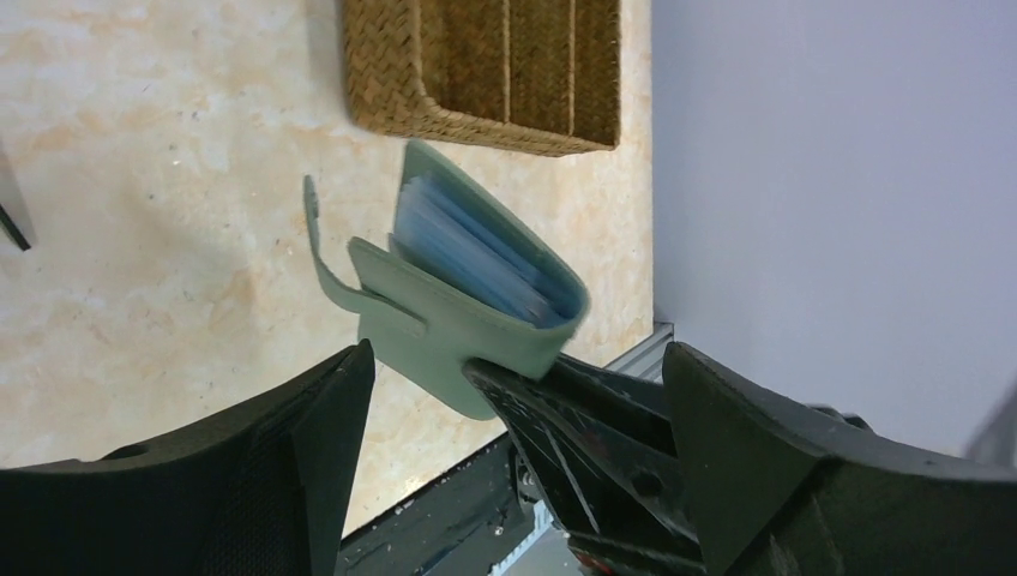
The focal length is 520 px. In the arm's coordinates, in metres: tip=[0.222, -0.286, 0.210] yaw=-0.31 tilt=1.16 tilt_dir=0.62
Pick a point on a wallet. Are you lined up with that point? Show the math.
Wallet: at (468, 294)
Where the gripper would land if it went straight down: (209, 314)
Error right in the image: about 0.013 m
Error up in the image: about 0.016 m
Image right, in the arm's axes = (cos(yaw), sin(yaw)) = (cos(-0.31), sin(-0.31)) = (0.952, -0.305)
Image up, in the arm's axes = (-sin(yaw), cos(yaw)) = (0.305, 0.952)
Move = error right * image right + error up * image up = 0.013 * (0.952, -0.305) + 0.016 * (0.305, 0.952) = (0.017, 0.011) m
Goal = tip + move = (0.222, -0.286) + (0.017, 0.011) = (0.239, -0.275) m
Distance to move = sqrt(0.017^2 + 0.011^2) = 0.02025 m
Lined up (within 0.02 m)? 0.02025 >= 0.02, so no
